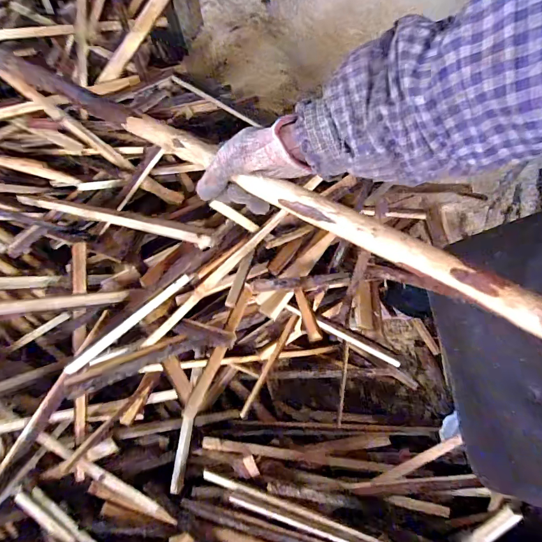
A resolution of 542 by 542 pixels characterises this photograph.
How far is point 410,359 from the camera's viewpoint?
2.872 ft

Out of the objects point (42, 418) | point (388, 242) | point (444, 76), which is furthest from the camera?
point (42, 418)

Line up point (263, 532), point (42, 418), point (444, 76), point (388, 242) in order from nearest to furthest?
point (444, 76) < point (388, 242) < point (263, 532) < point (42, 418)

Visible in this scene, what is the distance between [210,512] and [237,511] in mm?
52

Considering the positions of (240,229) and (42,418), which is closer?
(240,229)

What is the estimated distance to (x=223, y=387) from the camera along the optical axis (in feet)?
2.731

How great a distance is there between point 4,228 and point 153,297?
0.537 meters

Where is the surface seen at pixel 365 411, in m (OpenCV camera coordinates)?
(0.232, 0.344, 0.864)

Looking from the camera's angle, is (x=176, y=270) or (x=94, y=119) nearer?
(x=176, y=270)

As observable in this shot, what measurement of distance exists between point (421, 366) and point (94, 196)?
0.913 m

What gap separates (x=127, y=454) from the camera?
2.548 ft

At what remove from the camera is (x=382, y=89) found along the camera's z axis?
27.1cm

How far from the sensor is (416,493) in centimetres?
67.0

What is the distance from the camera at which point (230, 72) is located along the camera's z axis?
1.005m

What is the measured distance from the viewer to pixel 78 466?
0.738m

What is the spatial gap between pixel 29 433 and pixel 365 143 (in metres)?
0.840

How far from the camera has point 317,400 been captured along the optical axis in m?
0.885

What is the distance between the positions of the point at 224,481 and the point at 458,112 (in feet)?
2.312

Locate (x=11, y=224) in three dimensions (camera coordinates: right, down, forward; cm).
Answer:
(-66.7, -12.0, 93.3)

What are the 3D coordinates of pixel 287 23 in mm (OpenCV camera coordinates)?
(52, -745, 1074)

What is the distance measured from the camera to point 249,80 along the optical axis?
1004mm

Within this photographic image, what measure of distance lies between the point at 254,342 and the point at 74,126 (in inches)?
25.77

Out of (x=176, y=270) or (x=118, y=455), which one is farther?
(x=118, y=455)
